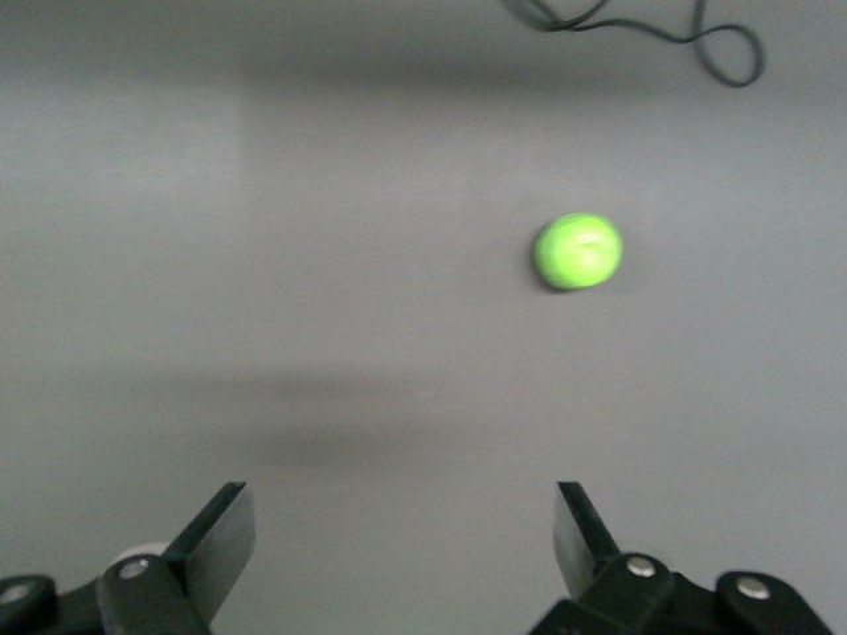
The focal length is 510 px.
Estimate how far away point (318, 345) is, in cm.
55.3
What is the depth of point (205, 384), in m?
0.561
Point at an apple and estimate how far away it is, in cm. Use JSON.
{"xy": [579, 250], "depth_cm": 46.1}
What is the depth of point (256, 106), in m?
0.515
